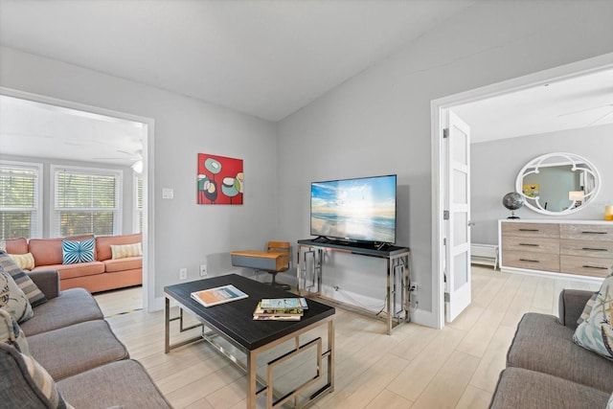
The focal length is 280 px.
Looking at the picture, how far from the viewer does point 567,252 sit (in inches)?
158

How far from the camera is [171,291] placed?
1.97 meters

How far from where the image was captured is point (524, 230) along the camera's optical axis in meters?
4.41

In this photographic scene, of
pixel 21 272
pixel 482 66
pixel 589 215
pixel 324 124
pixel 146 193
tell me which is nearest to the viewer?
pixel 21 272

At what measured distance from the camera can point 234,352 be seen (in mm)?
2105

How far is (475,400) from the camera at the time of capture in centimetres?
159

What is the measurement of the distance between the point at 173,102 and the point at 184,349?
248 centimetres

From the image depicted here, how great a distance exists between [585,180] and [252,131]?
5.17m

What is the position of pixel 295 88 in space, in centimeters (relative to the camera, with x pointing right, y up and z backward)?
(-13, 136, -325)

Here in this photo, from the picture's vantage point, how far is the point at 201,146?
10.8 ft

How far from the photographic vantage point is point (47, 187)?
463 cm

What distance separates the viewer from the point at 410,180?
2.68m

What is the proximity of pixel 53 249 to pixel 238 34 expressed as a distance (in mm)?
3782

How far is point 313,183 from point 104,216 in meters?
4.38

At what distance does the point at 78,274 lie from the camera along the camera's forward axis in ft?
11.6

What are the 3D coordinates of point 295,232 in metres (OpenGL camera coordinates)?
(-0.15, -0.38, -3.79)

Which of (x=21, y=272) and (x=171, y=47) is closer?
(x=21, y=272)

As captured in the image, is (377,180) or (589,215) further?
(589,215)

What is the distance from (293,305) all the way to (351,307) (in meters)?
1.51

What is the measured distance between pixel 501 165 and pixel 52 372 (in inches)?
243

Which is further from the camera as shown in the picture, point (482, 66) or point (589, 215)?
point (589, 215)

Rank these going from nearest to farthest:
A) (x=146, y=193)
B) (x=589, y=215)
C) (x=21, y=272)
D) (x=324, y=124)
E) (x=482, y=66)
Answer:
(x=21, y=272), (x=482, y=66), (x=146, y=193), (x=324, y=124), (x=589, y=215)

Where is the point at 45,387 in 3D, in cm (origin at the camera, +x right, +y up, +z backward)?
(-53, -37, -56)
